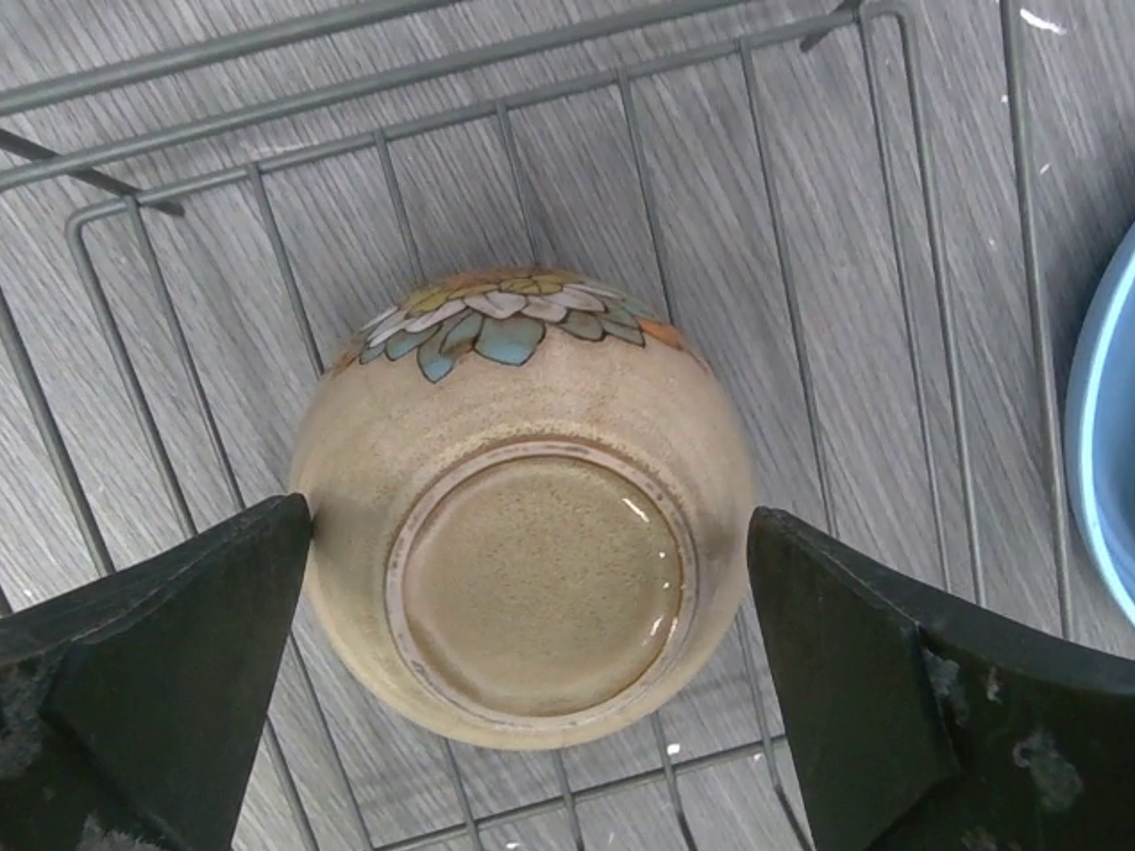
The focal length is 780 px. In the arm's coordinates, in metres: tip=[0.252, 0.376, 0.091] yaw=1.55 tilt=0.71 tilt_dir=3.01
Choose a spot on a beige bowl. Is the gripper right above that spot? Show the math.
Beige bowl: pixel (519, 472)
Going straight down, the gripper lands at: (521, 518)
Offset right in the picture ~ -0.001 m
Offset up in the picture ~ 0.012 m
Picture right, in the arm's axes = (cos(yaw), sin(yaw)) = (cos(1.55), sin(1.55)) = (0.021, 1.000)
Picture up, in the arm's axes = (-sin(yaw), cos(yaw)) = (-1.000, 0.021)
Move = offset right * picture right + offset up * picture up = -0.001 * (0.021, 1.000) + 0.012 * (-1.000, 0.021) = (-0.012, -0.001) m
Goal = tip + move = (0.252, 0.376) + (-0.012, -0.001) = (0.240, 0.375) m
Length of the move = sqrt((-0.012)**2 + (-0.001)**2) = 0.012 m
Lined up (within 0.02 m)? 0.012 < 0.02, so yes
